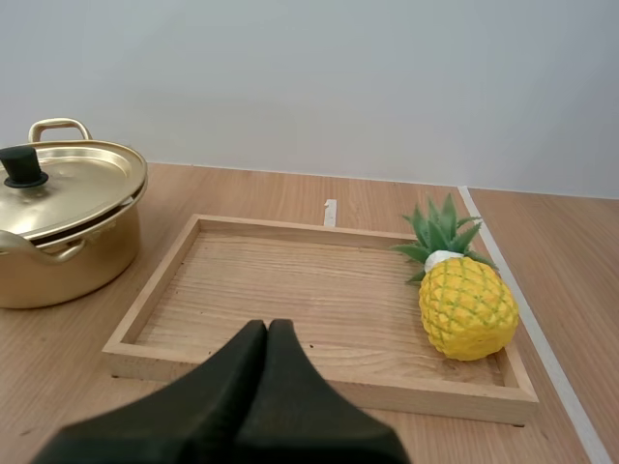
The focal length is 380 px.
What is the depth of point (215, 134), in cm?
46.4
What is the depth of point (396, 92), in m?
0.41
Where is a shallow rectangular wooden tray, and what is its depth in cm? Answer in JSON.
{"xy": [230, 271], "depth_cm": 31.5}
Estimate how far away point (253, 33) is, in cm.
39.3
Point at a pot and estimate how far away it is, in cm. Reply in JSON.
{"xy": [72, 193], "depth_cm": 28.2}
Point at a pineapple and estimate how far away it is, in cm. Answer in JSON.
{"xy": [469, 308], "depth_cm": 22.1}
